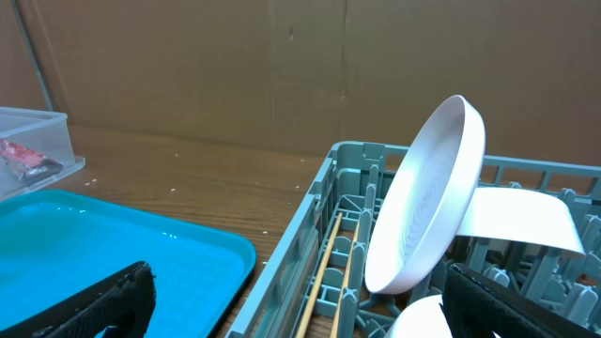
Operator: What's the straight-line gap from fingertip to the rack located at x=301, y=225?
Robot: Looks like 7.0 in.
Operator: What's the straight-line gap from fingertip to the chopsticks located at x=323, y=267?
Robot: Looks like 9.4 in.
